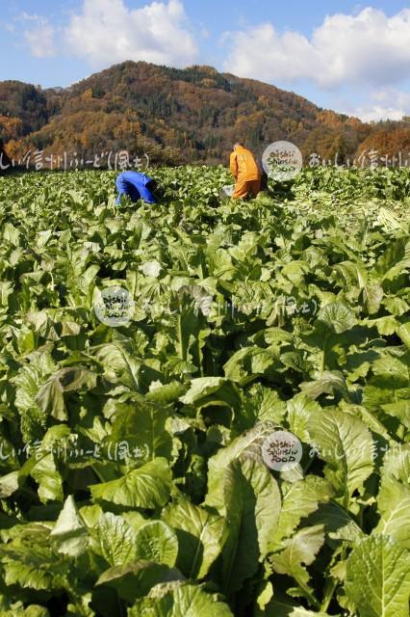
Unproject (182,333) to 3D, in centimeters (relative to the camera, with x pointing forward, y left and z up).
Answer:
(269, 11, -12)

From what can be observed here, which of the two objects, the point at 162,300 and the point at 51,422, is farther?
the point at 162,300

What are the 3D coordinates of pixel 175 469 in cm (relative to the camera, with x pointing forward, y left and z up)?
(191, 10, -56)

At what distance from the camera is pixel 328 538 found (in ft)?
5.15

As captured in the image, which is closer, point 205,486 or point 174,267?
point 205,486

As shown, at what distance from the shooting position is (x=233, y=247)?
4.98m

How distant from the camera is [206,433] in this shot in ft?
6.65

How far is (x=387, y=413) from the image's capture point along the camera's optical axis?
1.96 metres

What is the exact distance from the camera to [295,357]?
2.47 m

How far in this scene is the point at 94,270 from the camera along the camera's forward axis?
4.04 meters

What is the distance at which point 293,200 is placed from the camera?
11.0 m

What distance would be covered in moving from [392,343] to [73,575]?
2425 millimetres

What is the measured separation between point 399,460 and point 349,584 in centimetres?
51

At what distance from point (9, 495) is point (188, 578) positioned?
2.13 feet

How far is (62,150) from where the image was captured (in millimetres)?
54531

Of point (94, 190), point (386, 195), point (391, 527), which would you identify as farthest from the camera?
point (94, 190)

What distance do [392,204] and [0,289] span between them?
7513 mm

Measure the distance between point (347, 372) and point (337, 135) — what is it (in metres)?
30.3

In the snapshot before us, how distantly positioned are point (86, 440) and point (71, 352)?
1.83ft

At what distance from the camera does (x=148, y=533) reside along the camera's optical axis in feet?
4.61

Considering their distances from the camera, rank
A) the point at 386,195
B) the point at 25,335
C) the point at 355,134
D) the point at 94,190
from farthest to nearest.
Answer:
the point at 355,134, the point at 94,190, the point at 386,195, the point at 25,335

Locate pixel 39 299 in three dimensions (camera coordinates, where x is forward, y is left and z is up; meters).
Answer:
(4.05, 1.22, 0.07)

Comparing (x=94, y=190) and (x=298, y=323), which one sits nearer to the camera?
(x=298, y=323)
